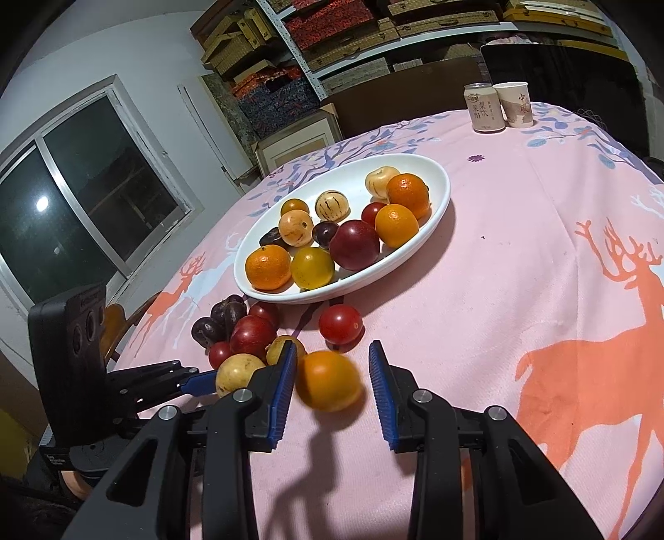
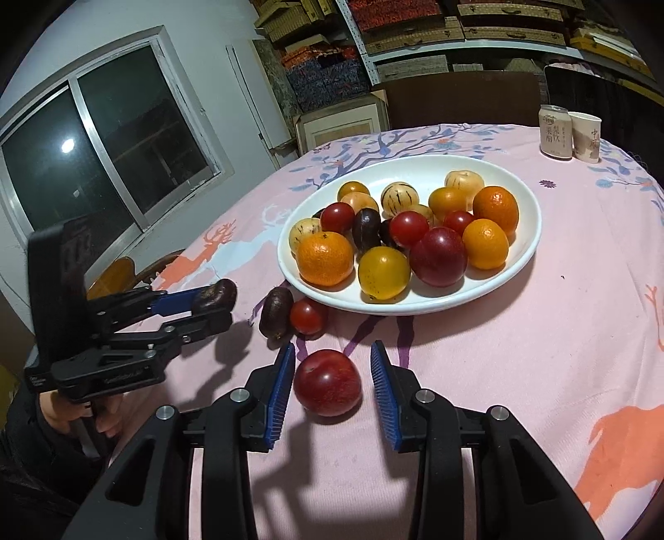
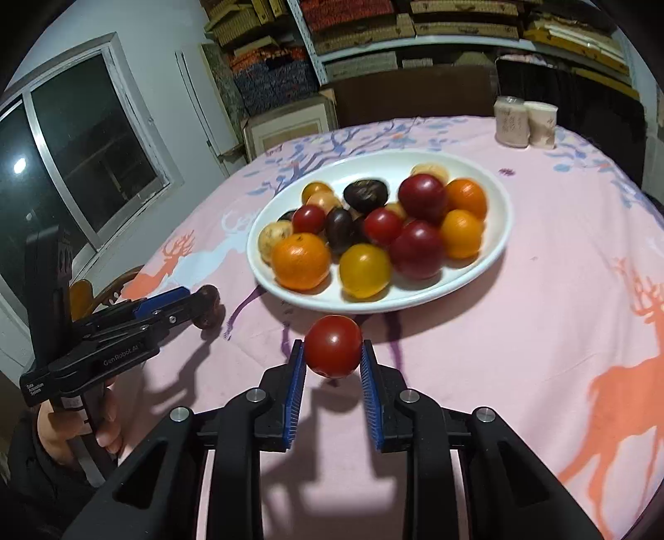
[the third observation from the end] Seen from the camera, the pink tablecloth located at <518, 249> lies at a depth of 15.8 cm.
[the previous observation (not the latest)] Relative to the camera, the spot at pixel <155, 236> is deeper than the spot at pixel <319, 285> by 83.1 cm.
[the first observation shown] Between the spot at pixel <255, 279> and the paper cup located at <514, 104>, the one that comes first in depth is the spot at pixel <255, 279>.
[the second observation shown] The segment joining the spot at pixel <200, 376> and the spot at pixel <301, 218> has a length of 20.1 cm.
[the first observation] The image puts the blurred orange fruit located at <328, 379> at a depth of 11.9 cm.
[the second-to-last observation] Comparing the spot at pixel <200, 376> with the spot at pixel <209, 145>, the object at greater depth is the spot at pixel <209, 145>.
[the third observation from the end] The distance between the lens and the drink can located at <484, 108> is 30.4 cm.
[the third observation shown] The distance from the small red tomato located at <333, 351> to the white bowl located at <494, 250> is 12.6 cm.
